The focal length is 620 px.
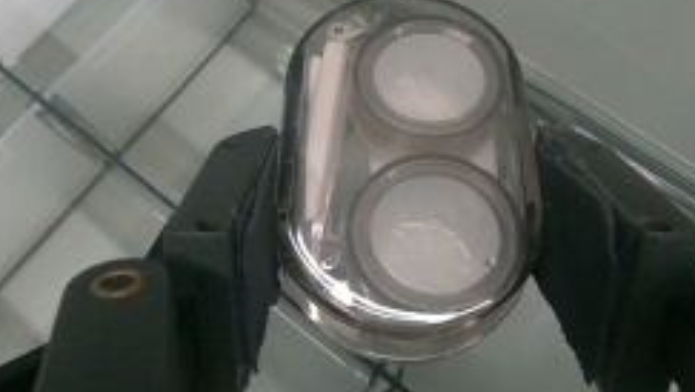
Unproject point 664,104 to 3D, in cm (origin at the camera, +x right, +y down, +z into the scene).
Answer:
(9.0, -2.6, 17.3)

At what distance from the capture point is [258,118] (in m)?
0.177

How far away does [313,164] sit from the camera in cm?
9.4

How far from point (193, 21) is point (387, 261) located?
108 mm

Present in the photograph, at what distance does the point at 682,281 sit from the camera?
0.072m

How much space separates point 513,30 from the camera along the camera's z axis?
0.591ft

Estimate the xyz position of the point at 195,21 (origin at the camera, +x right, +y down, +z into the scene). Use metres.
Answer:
(-0.041, -0.048, 0.167)

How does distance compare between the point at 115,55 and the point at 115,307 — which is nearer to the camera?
the point at 115,307

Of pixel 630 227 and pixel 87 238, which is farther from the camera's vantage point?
pixel 87 238

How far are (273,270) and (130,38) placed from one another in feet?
0.277

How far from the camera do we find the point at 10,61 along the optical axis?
0.182 metres

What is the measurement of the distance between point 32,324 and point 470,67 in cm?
13.2

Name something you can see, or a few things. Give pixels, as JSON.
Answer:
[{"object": "open grey compartment box", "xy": [10, 107]}, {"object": "clear oval case", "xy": [407, 170]}]

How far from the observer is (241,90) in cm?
18.0

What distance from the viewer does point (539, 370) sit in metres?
0.157

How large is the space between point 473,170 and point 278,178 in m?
0.029

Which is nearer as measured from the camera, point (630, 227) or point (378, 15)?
point (630, 227)

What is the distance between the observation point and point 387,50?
0.097 meters
